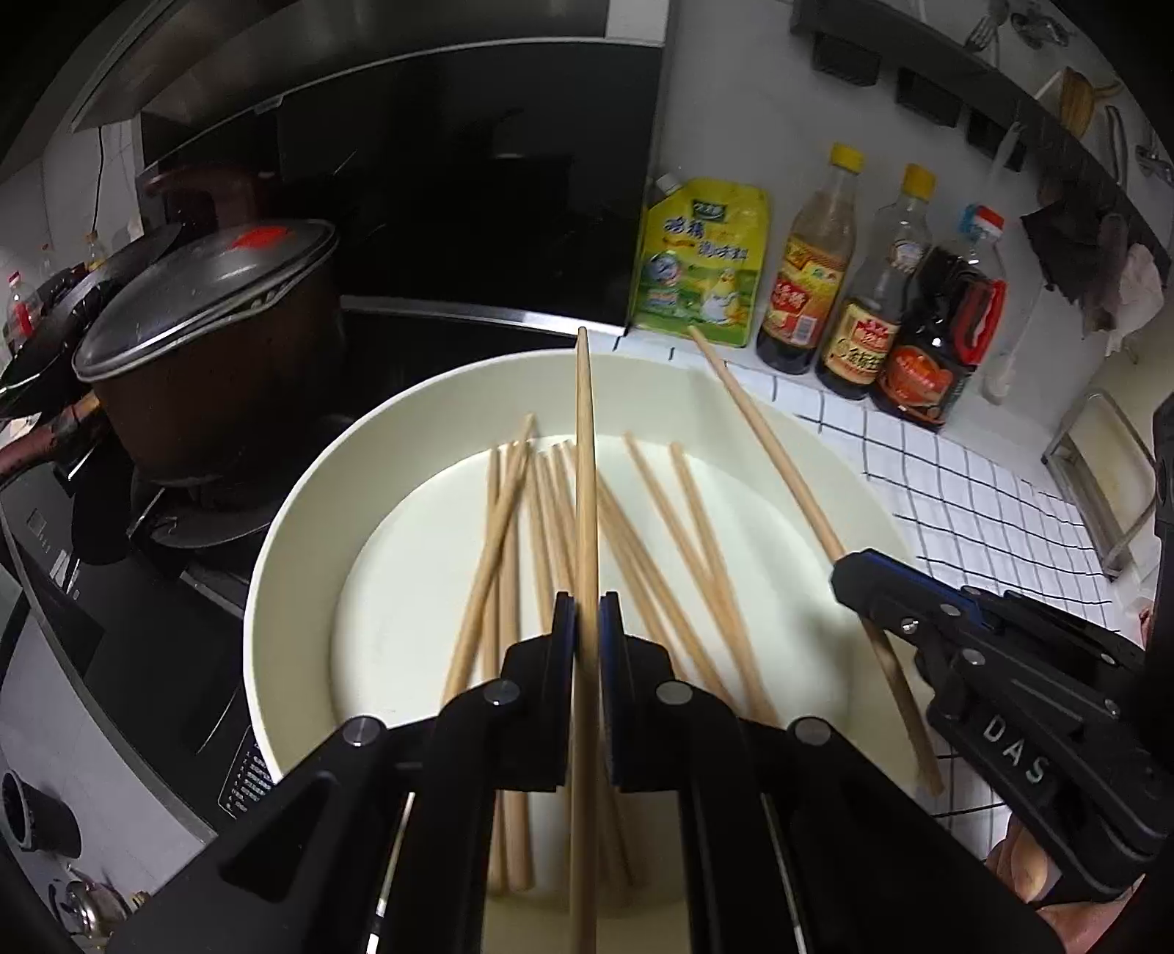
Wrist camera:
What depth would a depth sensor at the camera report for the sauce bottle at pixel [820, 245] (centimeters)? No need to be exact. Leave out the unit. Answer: 32
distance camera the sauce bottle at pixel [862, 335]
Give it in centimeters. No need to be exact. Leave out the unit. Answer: 36
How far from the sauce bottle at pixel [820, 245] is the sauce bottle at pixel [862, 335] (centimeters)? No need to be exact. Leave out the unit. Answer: 10
